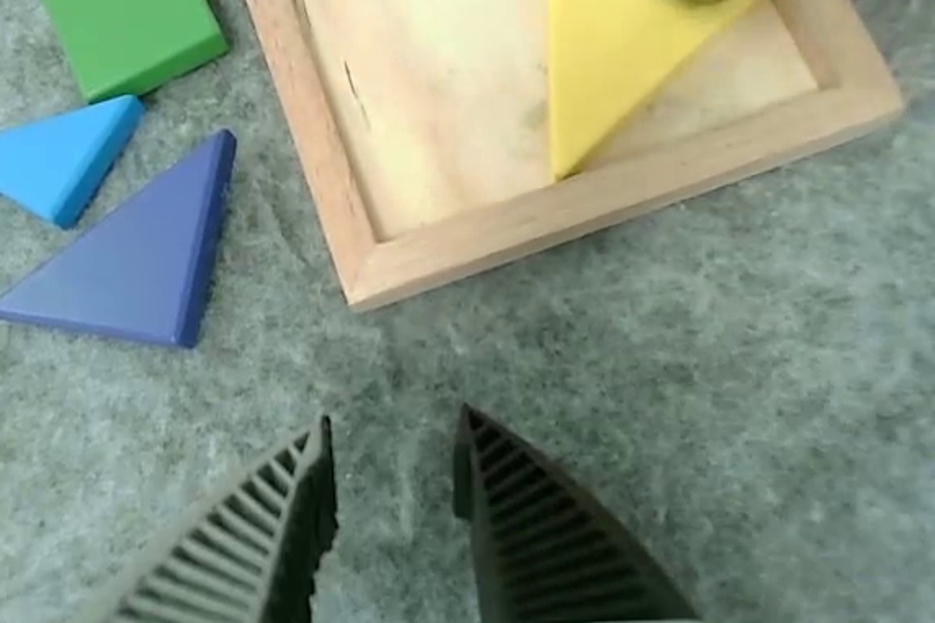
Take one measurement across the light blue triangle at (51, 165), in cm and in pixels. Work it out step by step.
Actual span ≈ 2.4 cm
Edges: (38, 120), (69, 225)
Apparent span = √((69 − 38)² + (225 − 120)²) = 109 px
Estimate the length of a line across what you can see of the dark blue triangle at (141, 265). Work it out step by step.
Actual span ≈ 3.2 cm
Edges: (104, 217), (197, 338)
Apparent span = √((197 − 104)² + (338 − 217)²) = 153 px
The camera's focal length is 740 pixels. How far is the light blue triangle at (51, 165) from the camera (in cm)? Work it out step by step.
Distance from the camera = focal length × actual span / apparent span = 740 × 2.4 / 109 = 16.3 cm
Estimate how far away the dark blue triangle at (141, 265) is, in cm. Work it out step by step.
Distance from the camera = focal length × actual span / apparent span = 740 × 3.2 / 153 = 15.5 cm
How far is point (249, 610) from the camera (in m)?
0.084
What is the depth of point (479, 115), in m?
0.150
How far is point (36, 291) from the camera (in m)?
0.153
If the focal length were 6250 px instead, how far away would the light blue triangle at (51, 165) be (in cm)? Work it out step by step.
Distance from the camera = focal length × actual span / apparent span = 6250 × 2.4 / 109 = 137.6 cm
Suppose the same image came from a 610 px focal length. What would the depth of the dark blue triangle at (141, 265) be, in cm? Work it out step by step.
Distance from the camera = focal length × actual span / apparent span = 610 × 3.2 / 153 = 12.8 cm
